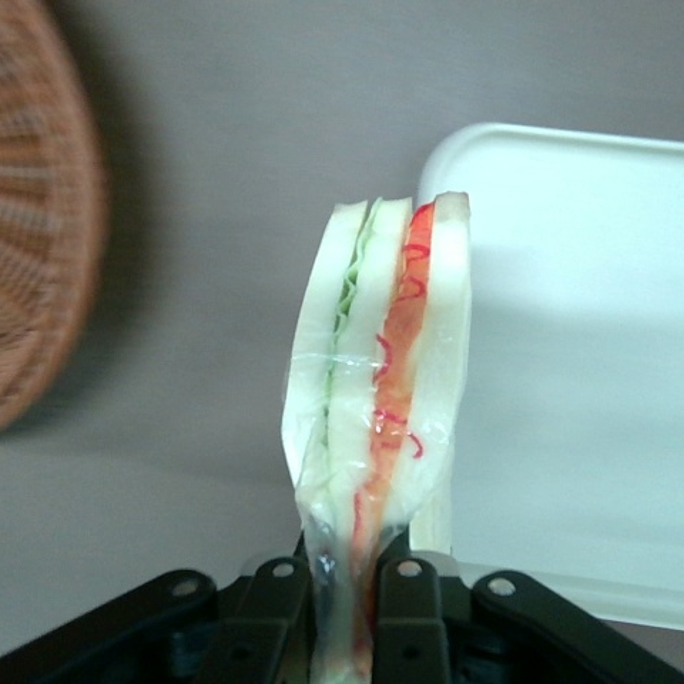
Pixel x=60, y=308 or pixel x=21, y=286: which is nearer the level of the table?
Pixel x=21, y=286.
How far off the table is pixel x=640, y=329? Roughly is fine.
0 in.
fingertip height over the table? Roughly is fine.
6 in.
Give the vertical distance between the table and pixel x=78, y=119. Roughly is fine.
2 in.
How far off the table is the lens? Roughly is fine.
11 in.
